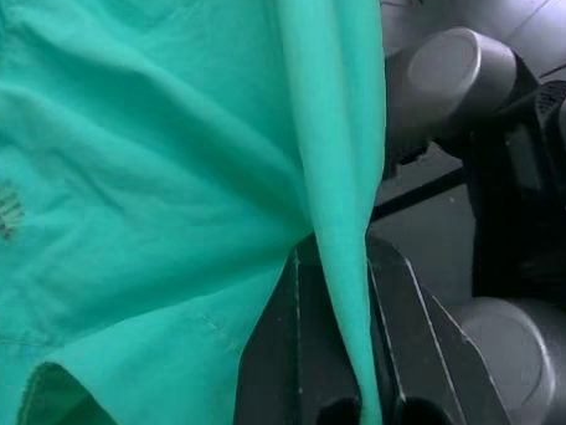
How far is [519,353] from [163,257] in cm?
26.3

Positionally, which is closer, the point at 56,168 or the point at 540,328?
the point at 56,168

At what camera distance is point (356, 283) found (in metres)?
0.067

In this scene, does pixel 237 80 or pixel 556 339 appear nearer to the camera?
pixel 237 80

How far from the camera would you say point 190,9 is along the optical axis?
0.407 feet

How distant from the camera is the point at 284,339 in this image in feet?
0.216

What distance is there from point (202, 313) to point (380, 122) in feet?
0.161

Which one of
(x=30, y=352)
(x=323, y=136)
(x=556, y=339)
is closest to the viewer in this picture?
(x=323, y=136)

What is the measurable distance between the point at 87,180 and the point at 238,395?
0.245 feet

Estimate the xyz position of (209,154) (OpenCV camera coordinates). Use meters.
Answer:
(-0.017, -0.013, 0.111)

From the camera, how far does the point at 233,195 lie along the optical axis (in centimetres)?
10.9

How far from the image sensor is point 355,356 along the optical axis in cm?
6.3

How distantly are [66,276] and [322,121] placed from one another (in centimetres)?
7.0

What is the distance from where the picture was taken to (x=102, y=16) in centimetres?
13.3

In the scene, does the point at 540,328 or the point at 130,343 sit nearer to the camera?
the point at 130,343

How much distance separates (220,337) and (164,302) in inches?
0.79

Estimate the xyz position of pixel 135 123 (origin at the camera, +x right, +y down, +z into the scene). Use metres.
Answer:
(-0.036, -0.022, 0.119)

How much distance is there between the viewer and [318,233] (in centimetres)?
7.1

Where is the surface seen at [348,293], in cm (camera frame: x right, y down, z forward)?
(0.9, 1.1, 6.7)

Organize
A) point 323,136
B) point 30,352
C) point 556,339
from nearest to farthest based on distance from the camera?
point 323,136, point 30,352, point 556,339

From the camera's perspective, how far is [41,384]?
92 mm

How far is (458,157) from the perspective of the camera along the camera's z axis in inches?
16.55

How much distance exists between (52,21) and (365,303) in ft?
0.384
